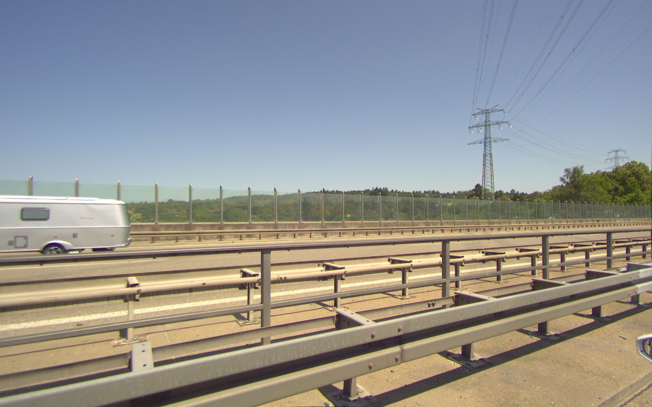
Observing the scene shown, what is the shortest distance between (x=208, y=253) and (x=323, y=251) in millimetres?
4609

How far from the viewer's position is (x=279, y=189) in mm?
25176

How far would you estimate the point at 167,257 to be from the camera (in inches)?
478

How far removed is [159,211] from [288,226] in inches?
452

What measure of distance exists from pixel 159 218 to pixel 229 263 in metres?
4.61

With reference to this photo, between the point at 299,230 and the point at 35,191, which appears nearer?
the point at 35,191

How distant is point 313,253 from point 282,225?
12350 mm

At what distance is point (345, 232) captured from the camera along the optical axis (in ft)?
91.9

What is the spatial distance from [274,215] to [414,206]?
47.2 feet

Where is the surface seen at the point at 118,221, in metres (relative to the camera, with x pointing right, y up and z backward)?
(-7.92, -0.55, -12.61)

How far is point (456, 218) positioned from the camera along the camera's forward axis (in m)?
35.4

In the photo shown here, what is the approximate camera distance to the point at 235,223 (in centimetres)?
2341

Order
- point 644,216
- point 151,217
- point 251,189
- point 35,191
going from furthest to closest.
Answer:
point 644,216, point 251,189, point 35,191, point 151,217

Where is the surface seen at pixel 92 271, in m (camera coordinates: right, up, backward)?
(-6.40, -1.70, -9.06)

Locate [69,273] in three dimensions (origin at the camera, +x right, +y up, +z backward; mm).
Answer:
(-6788, -1691, -8761)

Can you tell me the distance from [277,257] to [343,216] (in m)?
16.7

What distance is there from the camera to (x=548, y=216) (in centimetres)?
4557

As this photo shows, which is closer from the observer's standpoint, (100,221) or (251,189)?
(100,221)

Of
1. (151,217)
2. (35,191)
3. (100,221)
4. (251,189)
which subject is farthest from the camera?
(251,189)

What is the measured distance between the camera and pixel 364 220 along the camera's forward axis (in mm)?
29216

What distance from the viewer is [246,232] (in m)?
23.8

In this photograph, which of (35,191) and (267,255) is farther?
(35,191)

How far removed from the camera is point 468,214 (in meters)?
36.5
